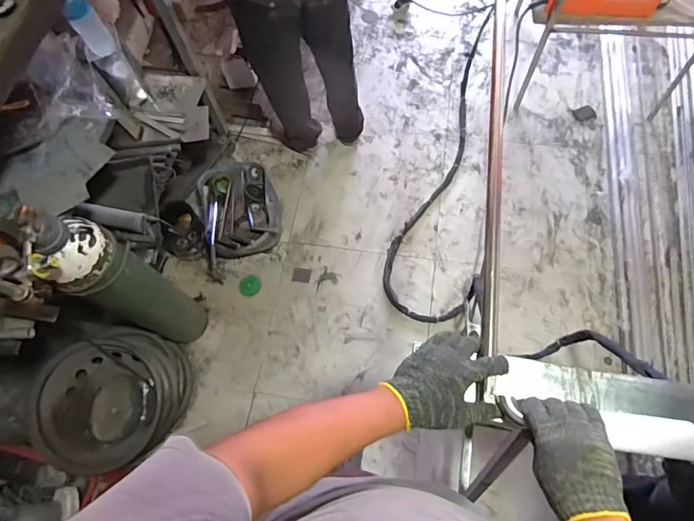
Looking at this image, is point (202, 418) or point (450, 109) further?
point (450, 109)

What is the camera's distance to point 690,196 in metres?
1.80

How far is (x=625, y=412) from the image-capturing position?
62.0cm

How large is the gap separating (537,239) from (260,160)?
1.24 m

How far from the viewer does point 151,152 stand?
1.53 m

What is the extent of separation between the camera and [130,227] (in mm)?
1334

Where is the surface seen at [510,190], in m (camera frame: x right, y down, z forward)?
(0.709, -0.306, 1.882)

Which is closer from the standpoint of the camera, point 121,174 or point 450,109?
point 121,174

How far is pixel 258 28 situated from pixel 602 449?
140.5 centimetres

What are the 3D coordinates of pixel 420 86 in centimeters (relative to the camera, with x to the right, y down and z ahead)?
(35.3, -83.8, 209.4)

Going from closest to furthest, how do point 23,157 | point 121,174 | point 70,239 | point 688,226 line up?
point 70,239
point 23,157
point 121,174
point 688,226

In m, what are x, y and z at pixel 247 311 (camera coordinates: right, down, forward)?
(-0.388, 0.200, 1.714)

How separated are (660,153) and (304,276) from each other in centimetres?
164.8

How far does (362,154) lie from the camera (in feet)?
6.41

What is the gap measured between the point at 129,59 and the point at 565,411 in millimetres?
1678

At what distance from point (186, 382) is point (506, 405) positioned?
4.237ft

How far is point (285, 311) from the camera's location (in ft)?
5.62

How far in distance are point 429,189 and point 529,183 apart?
16.93 inches

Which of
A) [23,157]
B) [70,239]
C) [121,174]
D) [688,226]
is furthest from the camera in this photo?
[688,226]

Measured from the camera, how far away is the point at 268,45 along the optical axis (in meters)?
1.44

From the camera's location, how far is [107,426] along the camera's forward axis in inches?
51.89

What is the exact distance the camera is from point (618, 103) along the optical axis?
77.61 inches

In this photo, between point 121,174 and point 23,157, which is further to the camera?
point 121,174
